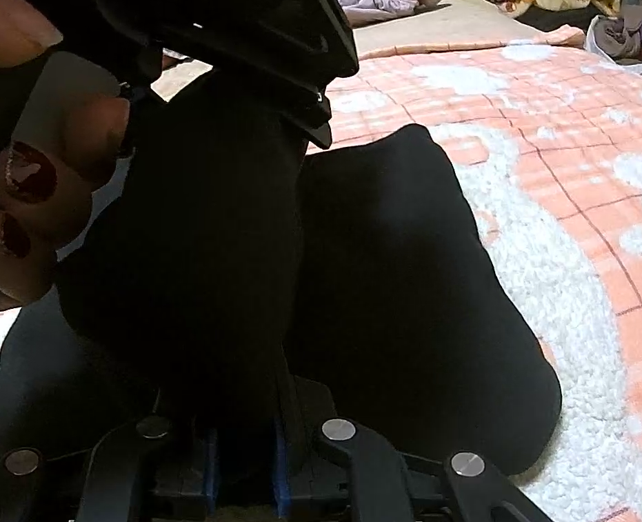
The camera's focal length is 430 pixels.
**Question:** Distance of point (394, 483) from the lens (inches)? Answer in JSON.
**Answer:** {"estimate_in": 2.6}

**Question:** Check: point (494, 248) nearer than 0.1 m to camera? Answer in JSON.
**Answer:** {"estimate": false}

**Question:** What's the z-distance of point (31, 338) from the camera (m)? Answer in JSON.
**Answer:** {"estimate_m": 0.144}

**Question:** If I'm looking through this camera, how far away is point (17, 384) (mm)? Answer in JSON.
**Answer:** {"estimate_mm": 127}

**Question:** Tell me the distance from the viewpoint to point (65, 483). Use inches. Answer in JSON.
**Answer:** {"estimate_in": 2.4}

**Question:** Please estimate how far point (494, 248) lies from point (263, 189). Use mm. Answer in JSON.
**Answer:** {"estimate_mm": 150}

